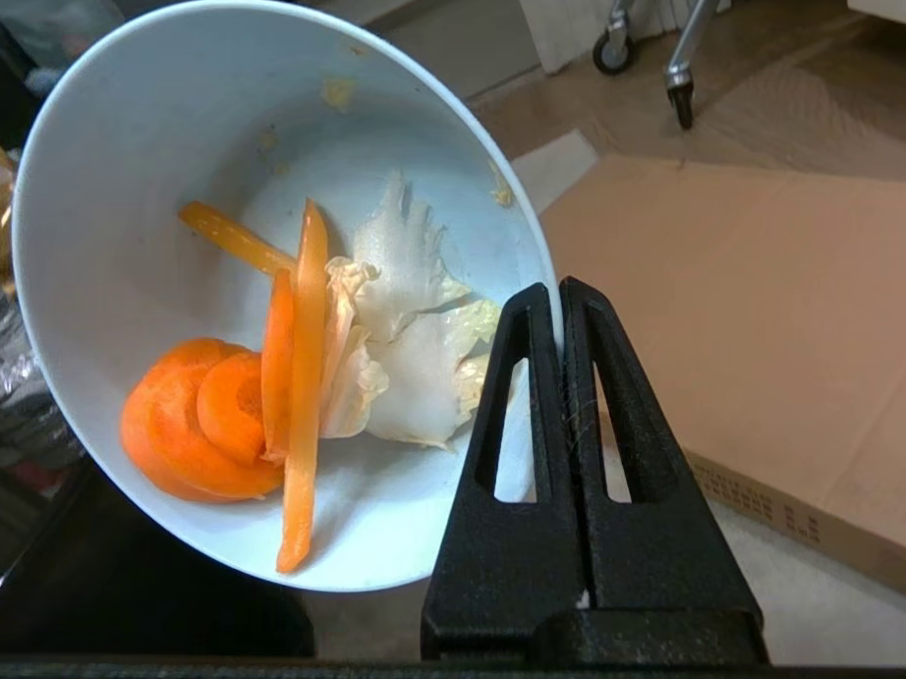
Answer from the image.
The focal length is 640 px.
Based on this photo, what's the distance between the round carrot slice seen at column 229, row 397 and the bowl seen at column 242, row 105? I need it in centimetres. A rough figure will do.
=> Taking depth into account, the round carrot slice seen at column 229, row 397 and the bowl seen at column 242, row 105 are 7 cm apart.
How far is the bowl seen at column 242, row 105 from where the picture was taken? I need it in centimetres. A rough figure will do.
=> The bowl seen at column 242, row 105 has a depth from the camera of 15 cm.
